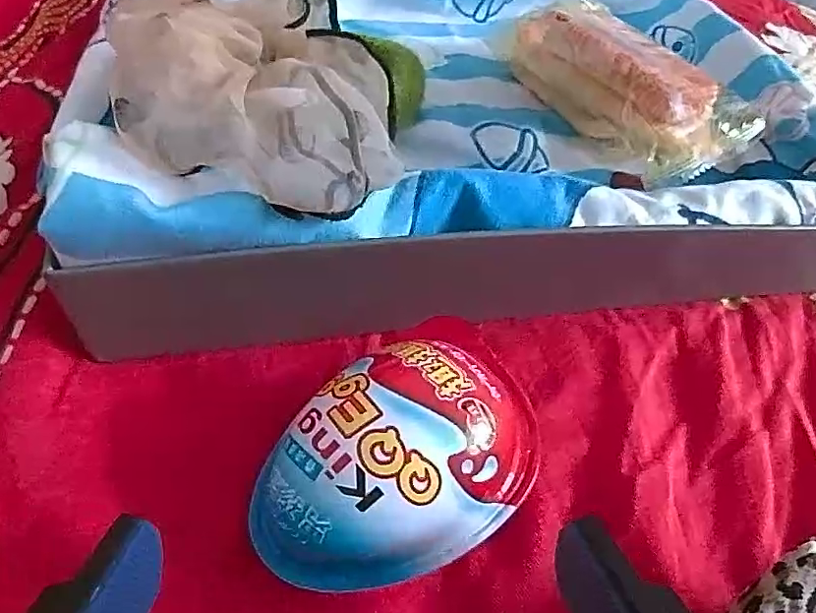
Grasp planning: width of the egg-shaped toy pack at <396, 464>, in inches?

About 1.8 in, judging by the image.

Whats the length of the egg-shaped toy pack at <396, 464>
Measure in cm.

Roughly 6.6 cm at its longest.

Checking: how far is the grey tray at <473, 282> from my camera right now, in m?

About 0.164 m.

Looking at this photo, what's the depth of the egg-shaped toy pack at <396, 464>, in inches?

Maybe 4.5 in.

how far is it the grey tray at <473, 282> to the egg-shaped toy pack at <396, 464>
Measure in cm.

Best guess: 6.8 cm.

